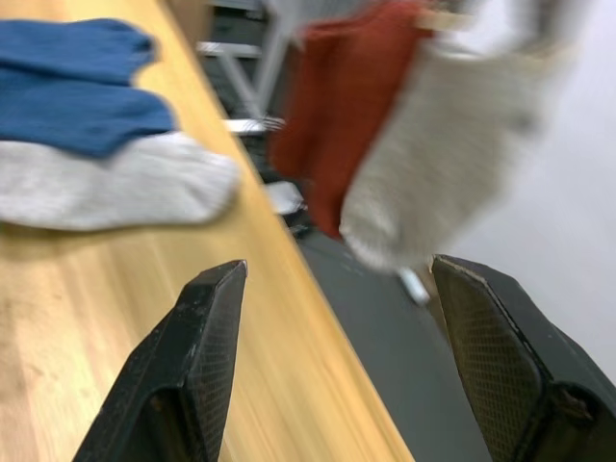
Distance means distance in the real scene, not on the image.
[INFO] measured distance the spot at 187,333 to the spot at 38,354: 19 centimetres
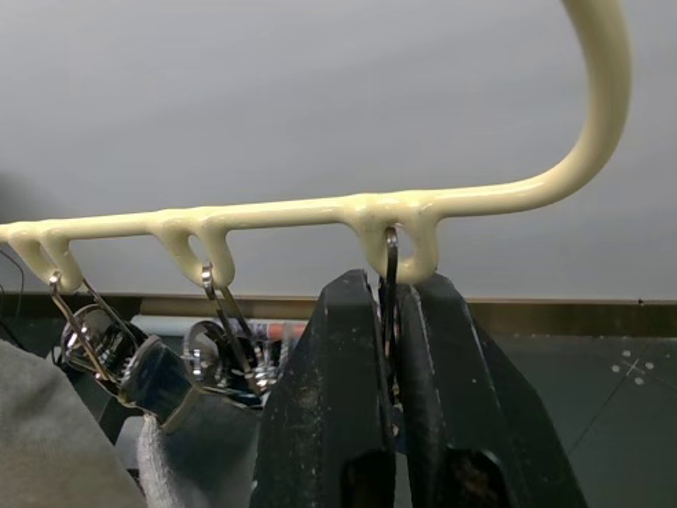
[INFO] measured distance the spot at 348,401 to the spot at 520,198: 4 centimetres
